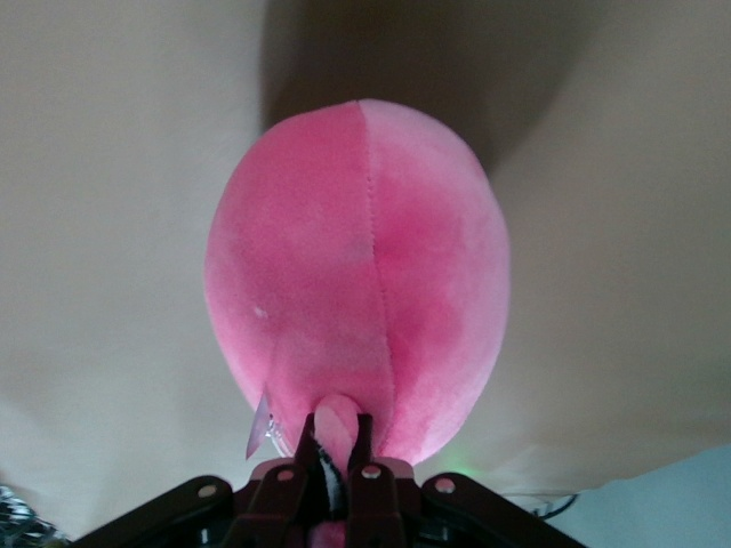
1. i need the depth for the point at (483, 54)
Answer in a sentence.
The point at (483, 54) appears at a camera distance of 22.3 cm.
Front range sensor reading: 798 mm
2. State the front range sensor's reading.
The front range sensor reads 798 mm.
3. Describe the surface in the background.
The background is a plain, pale off-white or beige surface with a dark shadow on it.
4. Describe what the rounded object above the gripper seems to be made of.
It seems to be made of soft, plush fabric with a stitched seam.
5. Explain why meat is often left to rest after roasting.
Resting lets the juices settle back into the meat, so less is lost when it is cut.
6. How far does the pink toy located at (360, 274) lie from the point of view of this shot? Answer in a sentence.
Looking through the camera, the pink toy located at (360, 274) is about 16.4 cm away.
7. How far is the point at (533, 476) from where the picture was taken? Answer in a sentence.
In camera coordinates, the point at (533, 476) has a depth of 90.1 cm.
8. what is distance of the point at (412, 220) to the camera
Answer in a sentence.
The range from the camera to the point at (412, 220) is 16.7 cm.
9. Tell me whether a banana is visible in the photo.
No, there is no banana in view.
